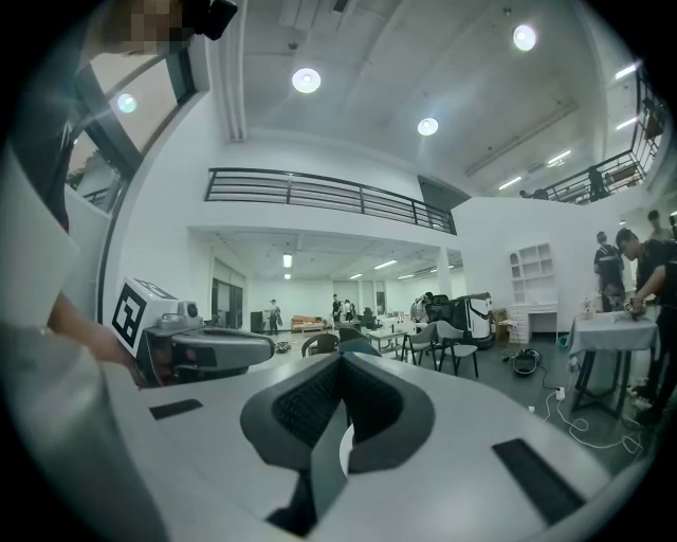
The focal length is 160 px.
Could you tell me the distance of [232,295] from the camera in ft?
18.025

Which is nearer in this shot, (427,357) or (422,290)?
(427,357)

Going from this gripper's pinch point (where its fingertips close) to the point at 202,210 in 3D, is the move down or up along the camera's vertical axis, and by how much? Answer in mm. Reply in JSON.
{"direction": "up", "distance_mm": 1267}

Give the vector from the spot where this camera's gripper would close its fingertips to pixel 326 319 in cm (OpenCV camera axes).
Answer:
(-71.0, 224.1, 724.2)

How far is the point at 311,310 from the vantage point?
719.2 cm

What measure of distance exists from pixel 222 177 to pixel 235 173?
31.4 cm

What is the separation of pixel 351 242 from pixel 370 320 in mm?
3865

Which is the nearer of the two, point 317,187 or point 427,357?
point 427,357

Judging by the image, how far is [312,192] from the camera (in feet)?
11.364

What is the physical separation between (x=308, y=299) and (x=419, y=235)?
5.373 meters

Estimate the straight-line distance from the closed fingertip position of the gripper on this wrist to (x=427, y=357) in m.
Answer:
3.801

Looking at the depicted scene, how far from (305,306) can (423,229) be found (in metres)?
5.729

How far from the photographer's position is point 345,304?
6877mm

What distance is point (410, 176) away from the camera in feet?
16.614

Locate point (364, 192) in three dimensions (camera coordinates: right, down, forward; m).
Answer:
(0.607, -2.084, 3.962)

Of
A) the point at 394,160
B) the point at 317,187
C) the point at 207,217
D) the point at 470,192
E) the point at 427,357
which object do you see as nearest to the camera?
the point at 207,217

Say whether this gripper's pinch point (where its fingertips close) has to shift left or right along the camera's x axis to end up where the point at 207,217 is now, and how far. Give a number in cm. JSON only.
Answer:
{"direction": "left", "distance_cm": 261.5}

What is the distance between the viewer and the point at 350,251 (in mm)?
4885

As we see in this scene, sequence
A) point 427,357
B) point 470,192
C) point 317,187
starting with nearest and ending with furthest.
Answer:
point 427,357 → point 317,187 → point 470,192

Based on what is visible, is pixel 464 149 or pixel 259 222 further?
pixel 464 149

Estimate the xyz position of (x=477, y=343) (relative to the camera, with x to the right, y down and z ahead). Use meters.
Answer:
(3.010, 1.612, 2.715)

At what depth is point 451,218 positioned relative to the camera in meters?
5.005

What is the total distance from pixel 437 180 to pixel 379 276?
15.778ft

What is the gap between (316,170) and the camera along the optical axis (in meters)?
3.756

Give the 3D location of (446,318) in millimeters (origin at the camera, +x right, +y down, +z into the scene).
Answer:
(2146, 967, 2843)

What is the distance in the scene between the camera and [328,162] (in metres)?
3.939

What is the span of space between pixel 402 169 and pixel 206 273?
6839mm
